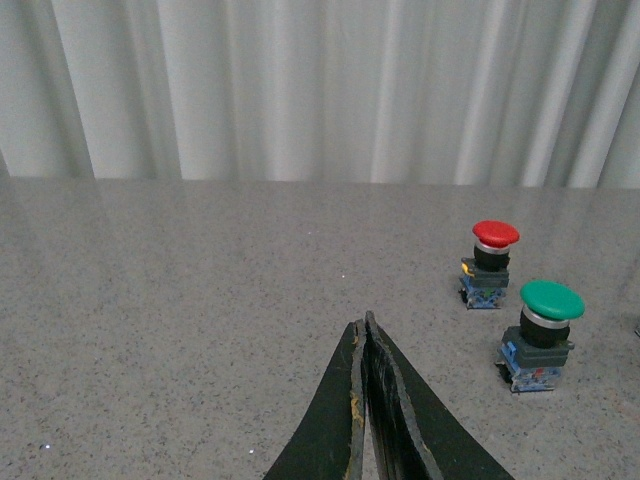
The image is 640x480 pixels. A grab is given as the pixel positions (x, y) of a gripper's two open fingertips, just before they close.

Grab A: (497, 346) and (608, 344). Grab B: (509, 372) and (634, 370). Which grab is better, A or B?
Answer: A

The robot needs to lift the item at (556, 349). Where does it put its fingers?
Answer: [[502, 331], [579, 329]]

